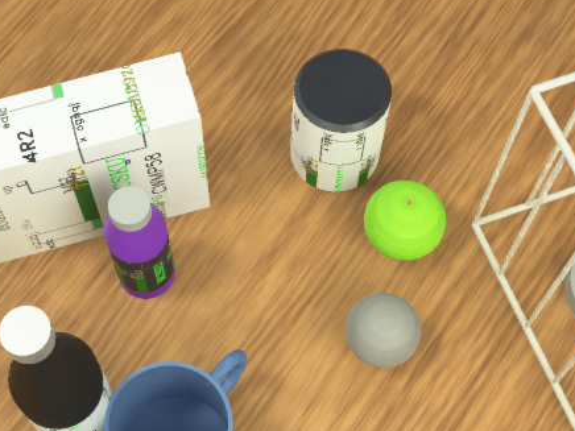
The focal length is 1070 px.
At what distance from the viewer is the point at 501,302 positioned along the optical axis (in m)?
0.862

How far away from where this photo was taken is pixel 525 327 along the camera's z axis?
33.34 inches

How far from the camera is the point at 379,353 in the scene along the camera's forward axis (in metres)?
0.797

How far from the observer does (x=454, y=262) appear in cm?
87.5

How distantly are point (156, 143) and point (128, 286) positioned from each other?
13.4cm

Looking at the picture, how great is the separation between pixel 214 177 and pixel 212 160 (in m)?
0.016

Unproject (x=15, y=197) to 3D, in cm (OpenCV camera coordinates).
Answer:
(-20.1, -1.4, 77.4)

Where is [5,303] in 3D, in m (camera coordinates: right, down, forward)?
(-0.229, 0.072, 0.851)

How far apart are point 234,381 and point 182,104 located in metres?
0.211

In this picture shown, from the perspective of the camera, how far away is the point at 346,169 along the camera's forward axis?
2.817 ft

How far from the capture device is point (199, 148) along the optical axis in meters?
0.795

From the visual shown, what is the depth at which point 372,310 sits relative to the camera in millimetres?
799

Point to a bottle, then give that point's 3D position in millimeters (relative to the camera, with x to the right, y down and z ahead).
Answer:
(57, 385), at (-142, 105, 650)

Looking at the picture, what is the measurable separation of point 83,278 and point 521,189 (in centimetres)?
36.9

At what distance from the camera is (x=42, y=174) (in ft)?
2.486

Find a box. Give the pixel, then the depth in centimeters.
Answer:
[46, 164], 74.6 centimeters
